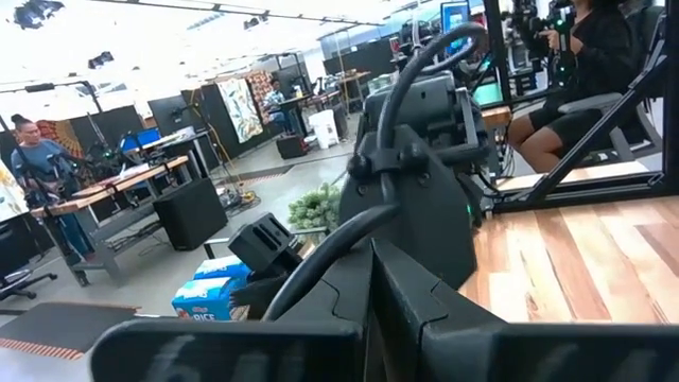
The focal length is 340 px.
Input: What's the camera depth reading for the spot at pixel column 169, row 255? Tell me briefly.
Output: 3.59 m or so.
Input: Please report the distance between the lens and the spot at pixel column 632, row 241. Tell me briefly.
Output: 0.52 m.
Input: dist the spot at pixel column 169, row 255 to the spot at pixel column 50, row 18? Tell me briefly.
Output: Looks like 3.24 m.
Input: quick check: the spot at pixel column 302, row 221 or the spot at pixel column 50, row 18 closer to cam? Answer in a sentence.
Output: The spot at pixel column 302, row 221 is closer to the camera.
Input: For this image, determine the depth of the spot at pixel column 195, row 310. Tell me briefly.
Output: Roughly 0.39 m from the viewpoint.
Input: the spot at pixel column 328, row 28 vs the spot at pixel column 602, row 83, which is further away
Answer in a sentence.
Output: The spot at pixel column 328, row 28 is deeper.
